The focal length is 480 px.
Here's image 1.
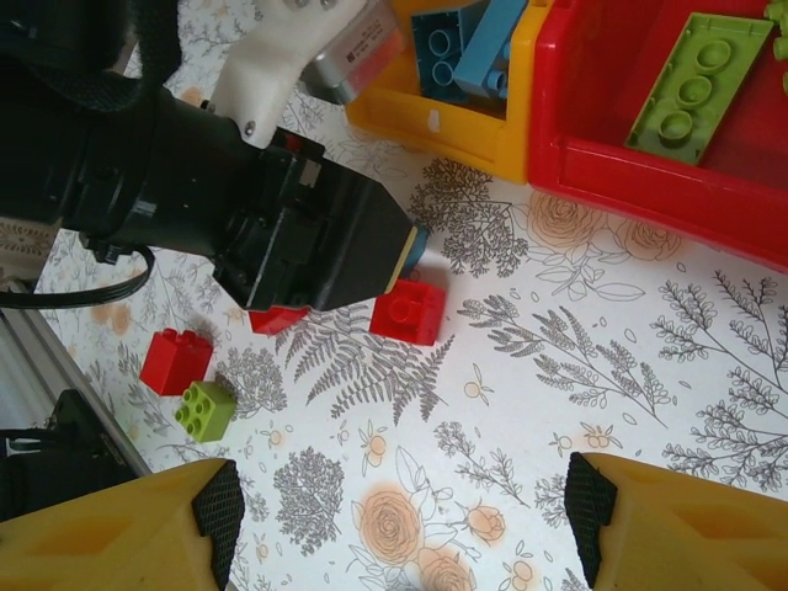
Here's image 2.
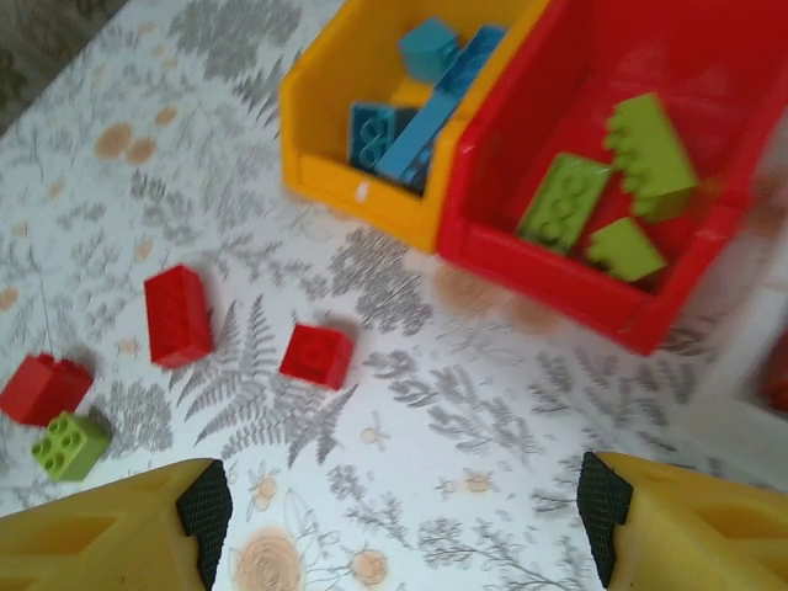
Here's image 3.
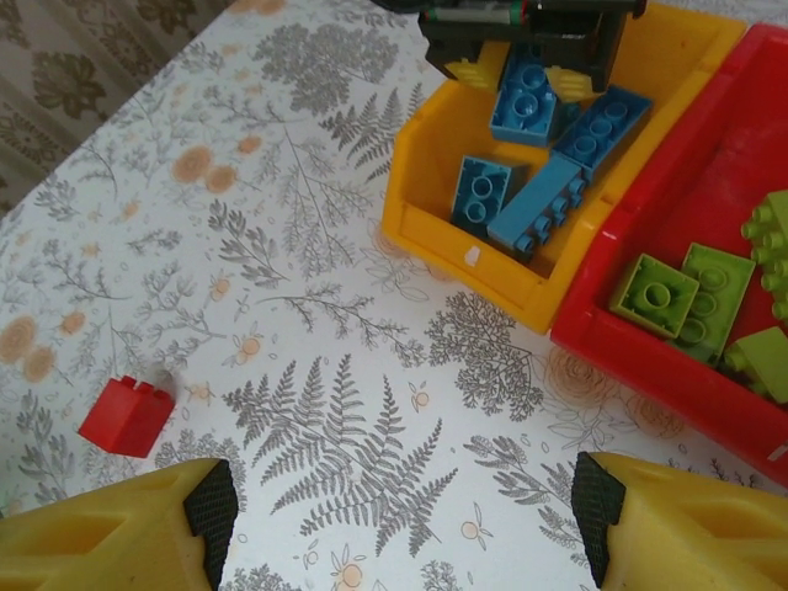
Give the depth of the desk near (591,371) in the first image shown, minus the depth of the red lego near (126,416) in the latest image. -2.7 in
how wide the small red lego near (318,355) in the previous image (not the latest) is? ~1.5 in
